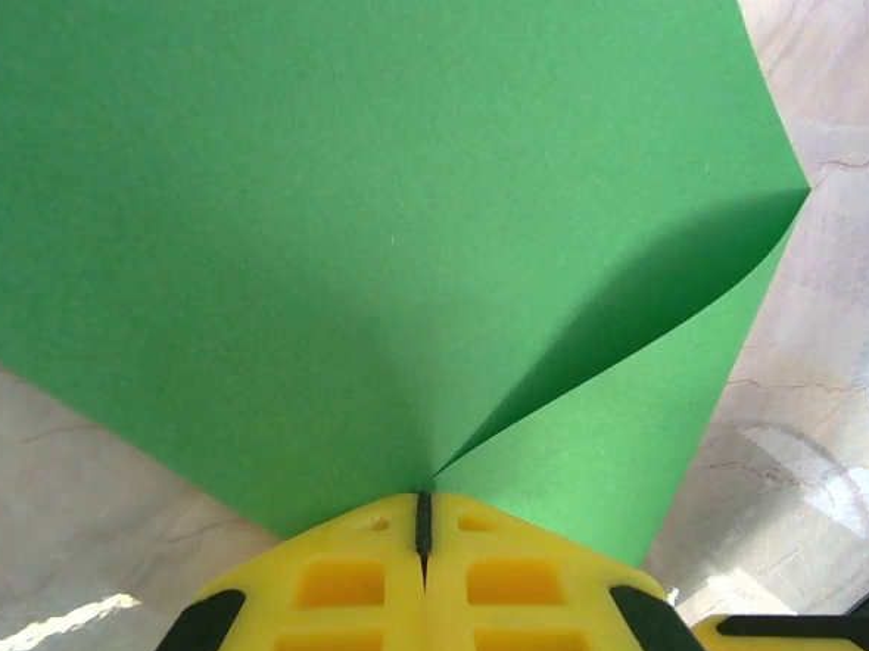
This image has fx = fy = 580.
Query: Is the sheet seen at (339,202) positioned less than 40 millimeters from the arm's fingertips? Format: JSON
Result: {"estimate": false}
